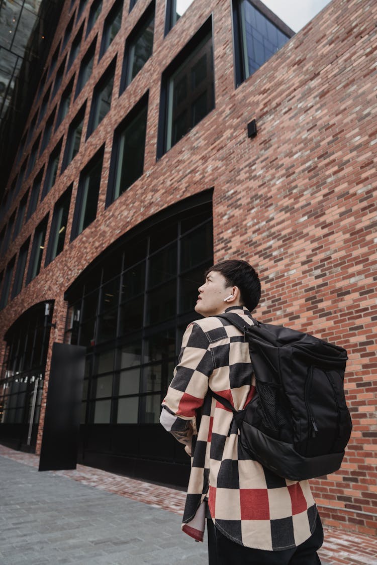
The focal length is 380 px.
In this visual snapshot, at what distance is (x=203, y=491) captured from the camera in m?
1.40

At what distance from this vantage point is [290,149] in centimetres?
614

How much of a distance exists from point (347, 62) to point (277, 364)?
5910mm

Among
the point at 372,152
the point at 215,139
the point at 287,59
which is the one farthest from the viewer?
the point at 215,139

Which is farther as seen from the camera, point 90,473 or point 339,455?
point 90,473

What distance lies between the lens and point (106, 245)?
1125 cm

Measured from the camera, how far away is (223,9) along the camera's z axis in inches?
340

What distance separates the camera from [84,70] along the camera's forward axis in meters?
18.0

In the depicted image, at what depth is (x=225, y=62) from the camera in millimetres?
8156

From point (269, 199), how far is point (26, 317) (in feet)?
49.1

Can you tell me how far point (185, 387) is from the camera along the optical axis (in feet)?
4.58

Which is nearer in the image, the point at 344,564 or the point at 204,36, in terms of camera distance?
the point at 344,564

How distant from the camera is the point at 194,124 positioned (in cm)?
897

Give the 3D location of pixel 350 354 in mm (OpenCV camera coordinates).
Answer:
(1949, 870, 4602)

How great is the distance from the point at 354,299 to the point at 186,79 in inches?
310

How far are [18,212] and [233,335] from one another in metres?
25.7

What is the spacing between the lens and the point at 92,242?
12258mm

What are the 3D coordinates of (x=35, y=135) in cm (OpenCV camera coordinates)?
(-972, -936, 2431)

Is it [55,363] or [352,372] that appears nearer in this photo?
[352,372]

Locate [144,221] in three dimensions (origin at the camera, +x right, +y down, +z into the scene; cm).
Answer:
(-114, -157, 978)

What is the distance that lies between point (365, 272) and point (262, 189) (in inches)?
98.4

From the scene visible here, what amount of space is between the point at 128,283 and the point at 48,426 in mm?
4040

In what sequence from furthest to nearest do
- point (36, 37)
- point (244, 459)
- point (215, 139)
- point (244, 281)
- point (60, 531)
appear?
point (36, 37) > point (215, 139) > point (60, 531) > point (244, 281) > point (244, 459)
